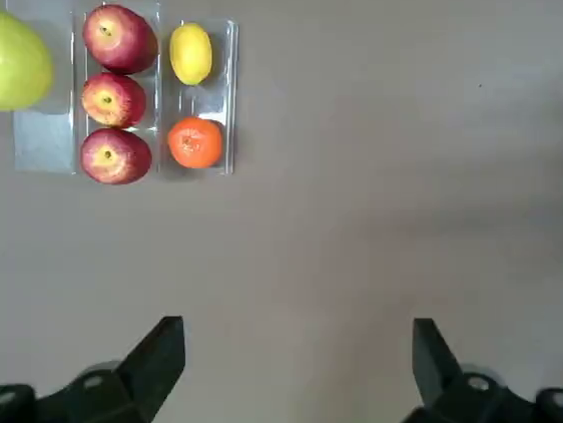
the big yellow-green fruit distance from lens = 16.0 inches
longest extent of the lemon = 3.3 inches
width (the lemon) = 2.3 inches
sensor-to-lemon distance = 20.9 inches
